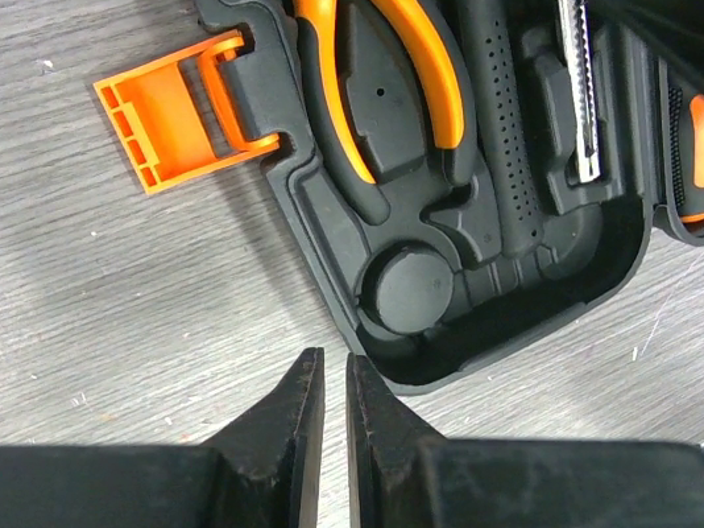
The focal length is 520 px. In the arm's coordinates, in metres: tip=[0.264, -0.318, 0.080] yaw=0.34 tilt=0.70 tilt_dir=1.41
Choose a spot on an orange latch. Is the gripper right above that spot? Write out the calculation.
Orange latch: pixel (148, 102)
Spot straight below the gripper: (275, 302)
Offset right in the picture: about -0.042 m
Offset up in the picture: about 0.072 m
Picture right, in the arm's axes = (cos(yaw), sin(yaw)) = (cos(0.34), sin(0.34)) = (0.943, 0.333)
Picture up, in the arm's axes = (-sin(yaw), cos(yaw)) = (-0.333, 0.943)
Move = offset right * picture right + offset up * picture up = -0.042 * (0.943, 0.333) + 0.072 * (-0.333, 0.943) = (-0.064, 0.054) m
New position = tip + move = (0.264, -0.318) + (-0.064, 0.054) = (0.200, -0.264) m
Distance to move = sqrt((-0.064)^2 + 0.054^2) = 0.084 m
Lined up (within 0.02 m)? 0.084 >= 0.02, so no
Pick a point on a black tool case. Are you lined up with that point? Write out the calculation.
Black tool case: pixel (473, 272)
Spot straight below the gripper: (275, 302)
Offset right in the picture: about 0.087 m
Offset up in the picture: about 0.007 m
Picture right, in the arm's axes = (cos(yaw), sin(yaw)) = (cos(0.34), sin(0.34)) = (0.943, 0.333)
Picture up, in the arm's axes = (-sin(yaw), cos(yaw)) = (-0.333, 0.943)
Move = offset right * picture right + offset up * picture up = 0.087 * (0.943, 0.333) + 0.007 * (-0.333, 0.943) = (0.080, 0.036) m
New position = tip + move = (0.264, -0.318) + (0.080, 0.036) = (0.344, -0.282) m
Distance to move = sqrt(0.080^2 + 0.036^2) = 0.088 m
Lined up (within 0.02 m)? 0.088 >= 0.02, so no
